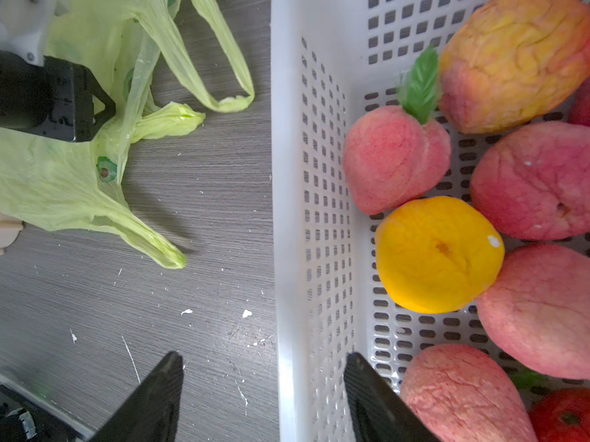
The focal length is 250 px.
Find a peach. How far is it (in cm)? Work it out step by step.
Location: (550, 183)
Edges: (540, 123), (562, 238)
Span in the image = √((562 − 540)² + (238 − 123)²) = 117 px
Real span ≈ 6.1 cm
Distance = focal length × real span / span in the image = 250 × 6.1 / 117 = 13.0 cm
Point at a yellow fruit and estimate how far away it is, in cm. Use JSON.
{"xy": [439, 244], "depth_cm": 14.0}
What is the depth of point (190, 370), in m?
0.271
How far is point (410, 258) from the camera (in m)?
0.145
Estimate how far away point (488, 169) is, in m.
0.150
